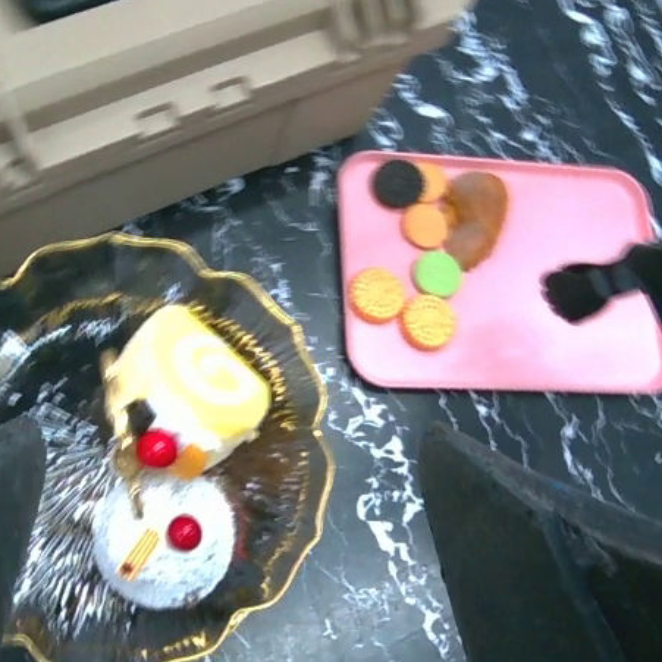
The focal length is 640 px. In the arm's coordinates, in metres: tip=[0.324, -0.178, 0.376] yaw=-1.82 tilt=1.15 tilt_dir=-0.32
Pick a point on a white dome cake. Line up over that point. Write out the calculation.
White dome cake: at (162, 552)
Where the gripper would land: (196, 465)
Gap right in the image ≈ -0.011 m
Gap up in the image ≈ -0.032 m
Image right, in the arm's axes = (cos(yaw), sin(yaw)) = (cos(-1.82), sin(-1.82)) = (-0.247, -0.969)
Image up, in the arm's axes = (-sin(yaw), cos(yaw)) = (0.969, -0.247)
Move = gap right * image right + gap up * image up = -0.011 * (-0.247, -0.969) + (-0.032) * (0.969, -0.247) = (-0.028, 0.019) m
Goal = tip + move = (0.324, -0.178) + (-0.028, 0.019) = (0.296, -0.159) m
Length of the move = sqrt((-0.028)^2 + 0.019^2) = 0.034 m
Lined up before the move (within 0.02 m)? 0.034 >= 0.02, so no
